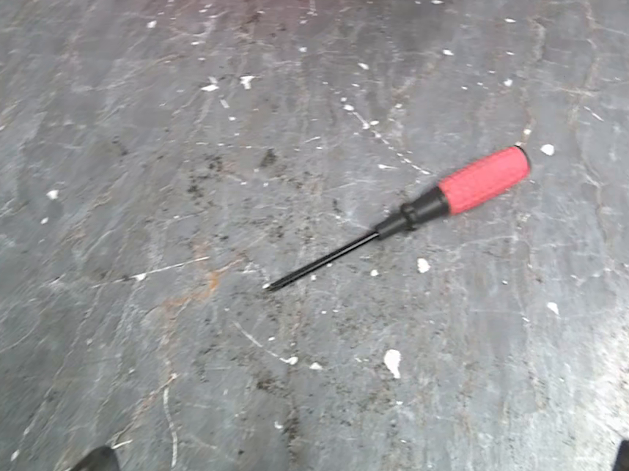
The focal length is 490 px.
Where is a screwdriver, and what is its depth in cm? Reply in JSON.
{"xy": [473, 185], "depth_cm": 28.5}
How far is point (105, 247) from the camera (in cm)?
27.8
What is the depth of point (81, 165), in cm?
30.5
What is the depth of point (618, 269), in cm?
27.6
